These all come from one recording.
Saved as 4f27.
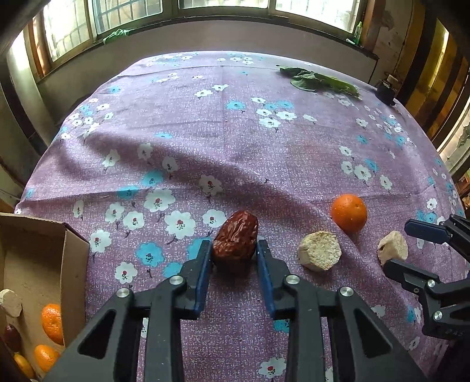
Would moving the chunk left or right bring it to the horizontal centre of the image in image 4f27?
Left.
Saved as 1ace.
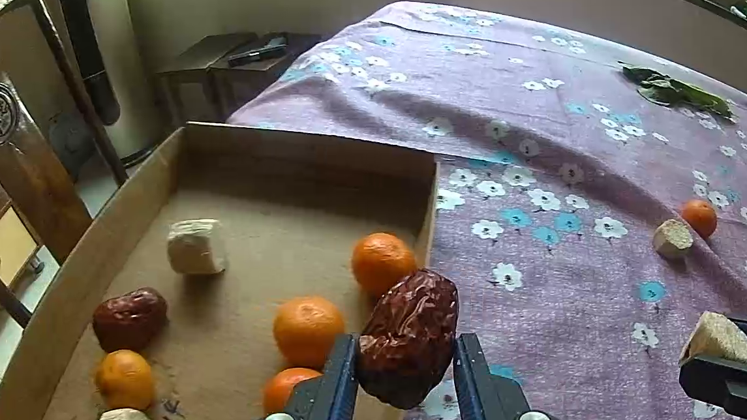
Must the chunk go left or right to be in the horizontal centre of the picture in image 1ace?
Right.
